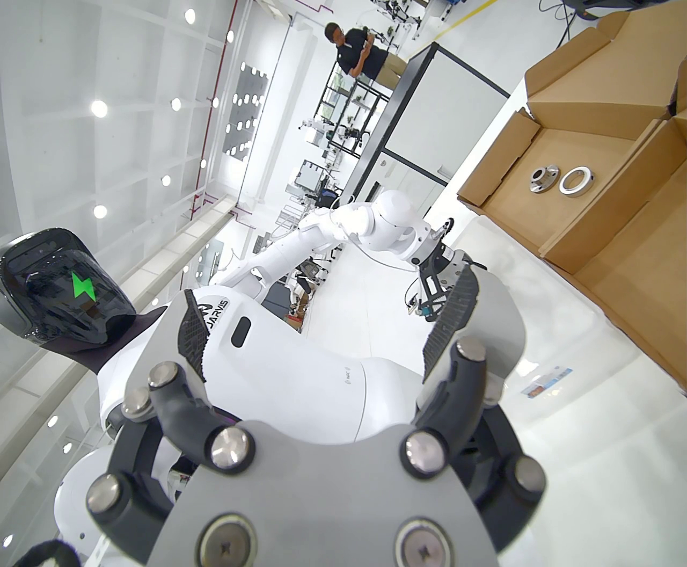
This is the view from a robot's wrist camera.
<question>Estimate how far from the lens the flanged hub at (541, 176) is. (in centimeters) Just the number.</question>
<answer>45.2</answer>
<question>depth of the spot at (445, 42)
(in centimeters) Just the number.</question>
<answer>346.4</answer>
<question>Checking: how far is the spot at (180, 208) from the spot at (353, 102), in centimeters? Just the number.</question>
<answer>480.7</answer>
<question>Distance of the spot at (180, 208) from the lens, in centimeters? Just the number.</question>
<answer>638.6</answer>
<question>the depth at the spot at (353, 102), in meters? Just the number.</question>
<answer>5.483</answer>
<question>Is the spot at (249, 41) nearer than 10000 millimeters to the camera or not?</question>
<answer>Yes</answer>
